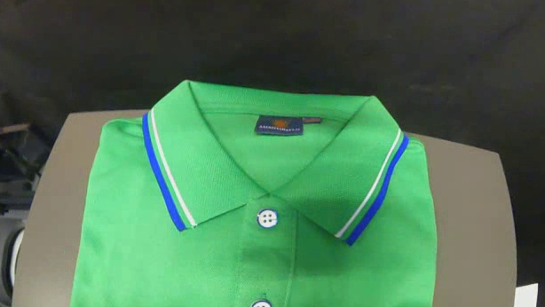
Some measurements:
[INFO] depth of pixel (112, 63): 0.594 m.
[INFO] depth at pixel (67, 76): 0.623 m.
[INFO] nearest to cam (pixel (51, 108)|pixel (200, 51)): Pixel (200, 51).
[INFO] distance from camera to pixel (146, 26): 0.498 m.
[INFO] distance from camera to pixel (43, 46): 0.502 m.
